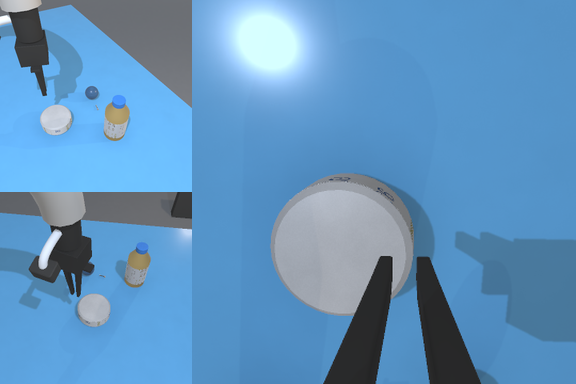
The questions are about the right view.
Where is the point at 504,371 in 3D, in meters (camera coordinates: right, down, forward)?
(0.088, 0.131, 0.266)

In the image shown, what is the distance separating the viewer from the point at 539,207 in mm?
237

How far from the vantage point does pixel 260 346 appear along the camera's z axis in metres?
0.28

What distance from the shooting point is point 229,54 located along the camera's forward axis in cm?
23.6

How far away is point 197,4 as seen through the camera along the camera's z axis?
0.760 feet

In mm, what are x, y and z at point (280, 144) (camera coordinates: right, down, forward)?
(-66, -30, 246)

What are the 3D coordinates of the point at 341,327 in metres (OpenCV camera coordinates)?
(-0.030, 0.097, 0.271)

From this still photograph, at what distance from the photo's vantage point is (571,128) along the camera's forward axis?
224 mm

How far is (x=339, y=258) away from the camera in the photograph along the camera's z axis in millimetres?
221

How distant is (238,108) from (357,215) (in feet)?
0.35

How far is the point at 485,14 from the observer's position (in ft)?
0.70

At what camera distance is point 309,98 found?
9.33 inches

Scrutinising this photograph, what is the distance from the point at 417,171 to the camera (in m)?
0.24
